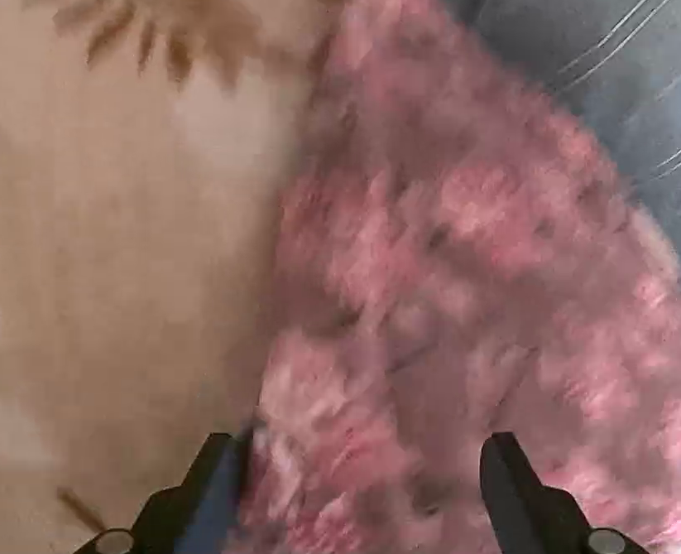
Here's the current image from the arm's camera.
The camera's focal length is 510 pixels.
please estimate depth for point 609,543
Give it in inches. ~2.7 in.
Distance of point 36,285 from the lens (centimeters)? ~12.2 cm.
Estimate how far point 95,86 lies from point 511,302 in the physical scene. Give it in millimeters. ~182 mm.
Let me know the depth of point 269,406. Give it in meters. ~0.137 m.
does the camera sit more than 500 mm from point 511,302 No.
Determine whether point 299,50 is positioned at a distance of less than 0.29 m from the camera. Yes.
